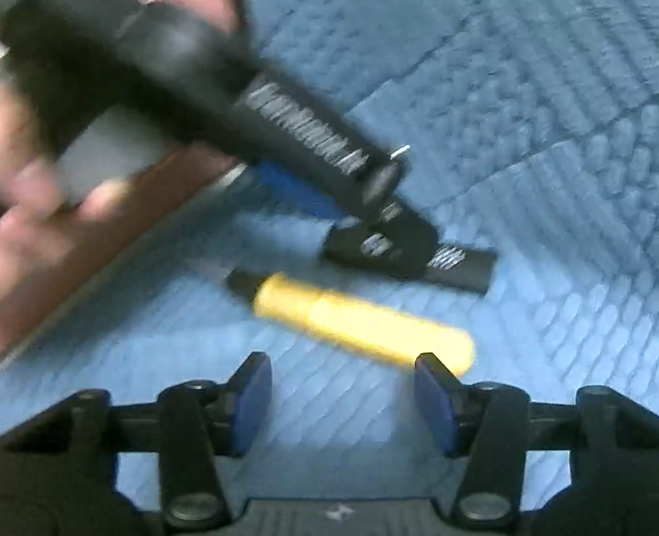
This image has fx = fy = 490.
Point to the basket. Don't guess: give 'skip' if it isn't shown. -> skip
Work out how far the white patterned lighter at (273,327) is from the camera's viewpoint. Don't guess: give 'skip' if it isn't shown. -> skip
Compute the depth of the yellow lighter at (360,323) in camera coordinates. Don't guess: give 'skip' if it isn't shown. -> 7.1 inches
